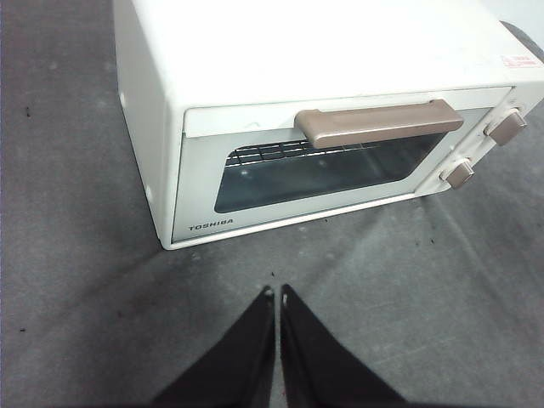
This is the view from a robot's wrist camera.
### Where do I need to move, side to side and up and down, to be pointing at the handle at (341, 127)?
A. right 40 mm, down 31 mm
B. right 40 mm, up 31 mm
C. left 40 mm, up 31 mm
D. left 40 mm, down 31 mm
B

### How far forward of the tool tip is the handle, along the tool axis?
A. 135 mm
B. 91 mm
A

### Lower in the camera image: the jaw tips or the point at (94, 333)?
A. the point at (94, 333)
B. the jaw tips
A

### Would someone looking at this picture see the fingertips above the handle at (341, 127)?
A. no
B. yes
A

